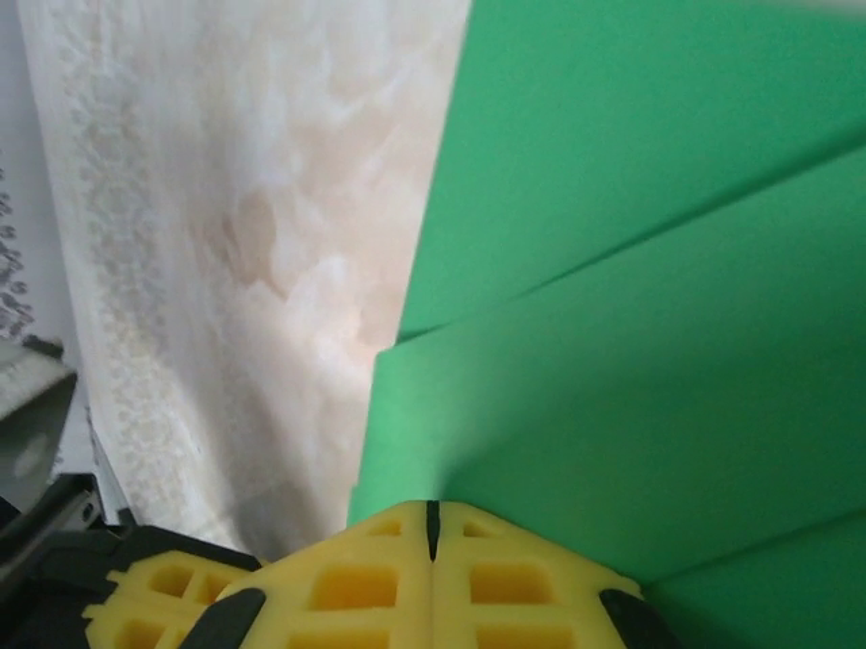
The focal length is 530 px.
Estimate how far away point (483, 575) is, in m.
0.071
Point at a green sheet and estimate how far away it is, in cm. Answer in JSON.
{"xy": [609, 118], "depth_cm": 5.8}
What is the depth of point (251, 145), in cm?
13.7
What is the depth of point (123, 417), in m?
0.405
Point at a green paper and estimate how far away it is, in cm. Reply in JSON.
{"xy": [656, 411], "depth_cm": 6.0}
